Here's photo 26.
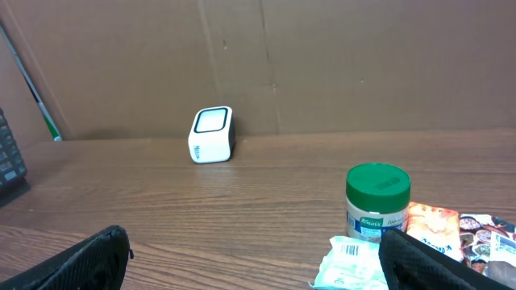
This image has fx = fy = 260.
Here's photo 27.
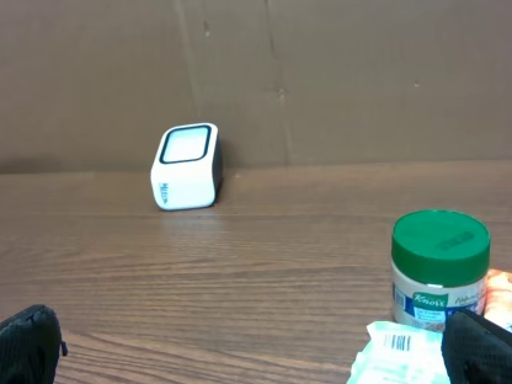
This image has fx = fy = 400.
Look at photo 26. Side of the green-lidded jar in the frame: right.
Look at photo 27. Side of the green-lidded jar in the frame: right.
